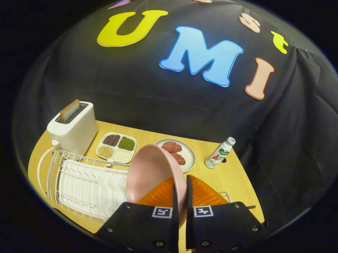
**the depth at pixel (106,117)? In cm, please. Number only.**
58.9

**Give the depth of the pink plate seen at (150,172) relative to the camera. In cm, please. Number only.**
21.5

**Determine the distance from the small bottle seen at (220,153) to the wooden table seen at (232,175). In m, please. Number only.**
0.204

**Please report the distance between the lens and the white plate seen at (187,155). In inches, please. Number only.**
21.3

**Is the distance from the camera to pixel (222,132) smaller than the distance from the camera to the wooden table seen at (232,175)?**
no

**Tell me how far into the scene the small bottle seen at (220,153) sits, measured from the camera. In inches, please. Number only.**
17.5

